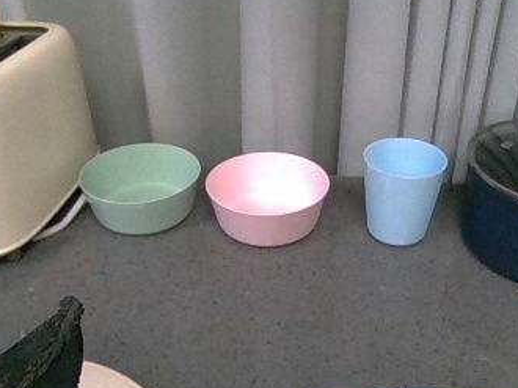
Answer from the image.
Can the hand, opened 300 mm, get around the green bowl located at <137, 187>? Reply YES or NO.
YES
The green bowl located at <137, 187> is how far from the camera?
649 mm.
